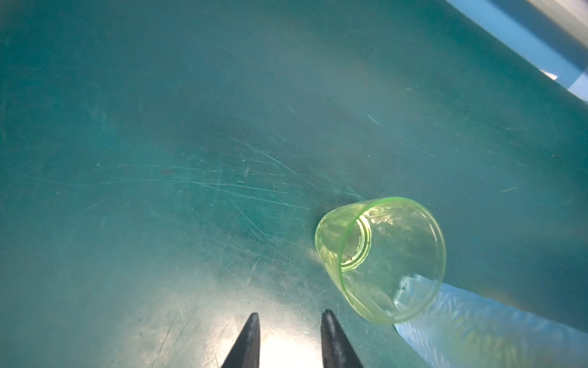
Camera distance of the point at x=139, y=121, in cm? ~16.7 centimeters.
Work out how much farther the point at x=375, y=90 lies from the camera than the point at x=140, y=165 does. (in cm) ~3.5 centimeters.
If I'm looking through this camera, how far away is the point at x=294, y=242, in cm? ~19.2 centimeters.
